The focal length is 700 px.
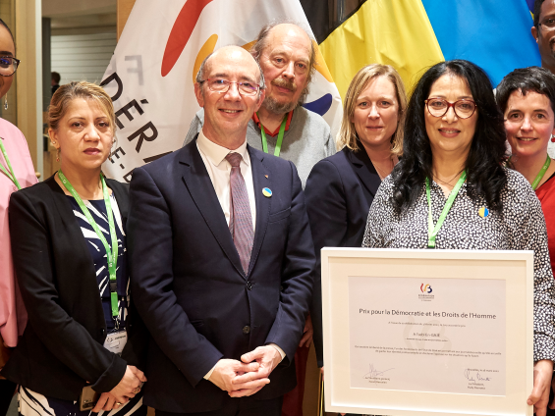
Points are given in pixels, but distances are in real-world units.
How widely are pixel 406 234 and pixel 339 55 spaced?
128 cm

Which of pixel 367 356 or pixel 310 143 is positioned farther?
pixel 310 143

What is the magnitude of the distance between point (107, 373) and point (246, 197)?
592 mm

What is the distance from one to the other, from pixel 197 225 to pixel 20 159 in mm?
713

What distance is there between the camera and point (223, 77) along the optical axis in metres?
1.92

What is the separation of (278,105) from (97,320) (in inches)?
37.9

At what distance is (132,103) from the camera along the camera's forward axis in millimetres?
2819

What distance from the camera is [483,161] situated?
1.78 meters

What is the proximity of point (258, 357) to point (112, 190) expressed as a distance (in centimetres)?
64

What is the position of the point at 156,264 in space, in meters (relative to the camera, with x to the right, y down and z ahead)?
(-0.31, 0.15, 1.84)

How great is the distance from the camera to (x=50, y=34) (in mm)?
12008

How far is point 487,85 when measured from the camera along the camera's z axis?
1805 millimetres

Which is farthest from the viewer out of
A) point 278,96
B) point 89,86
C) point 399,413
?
point 278,96

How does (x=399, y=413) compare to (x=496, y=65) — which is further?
(x=496, y=65)

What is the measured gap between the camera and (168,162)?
193 centimetres

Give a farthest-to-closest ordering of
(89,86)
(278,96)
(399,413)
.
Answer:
(278,96) > (89,86) > (399,413)

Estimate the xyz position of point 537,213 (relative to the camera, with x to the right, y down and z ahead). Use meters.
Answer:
(0.67, 0.01, 1.74)

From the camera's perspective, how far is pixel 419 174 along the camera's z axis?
1824 millimetres

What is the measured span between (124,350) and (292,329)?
1.53 feet

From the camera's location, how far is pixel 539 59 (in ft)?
8.84

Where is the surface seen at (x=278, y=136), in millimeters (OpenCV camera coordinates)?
(6, -249, 2458)

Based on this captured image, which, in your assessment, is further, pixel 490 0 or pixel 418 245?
pixel 490 0

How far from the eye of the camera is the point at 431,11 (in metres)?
2.82
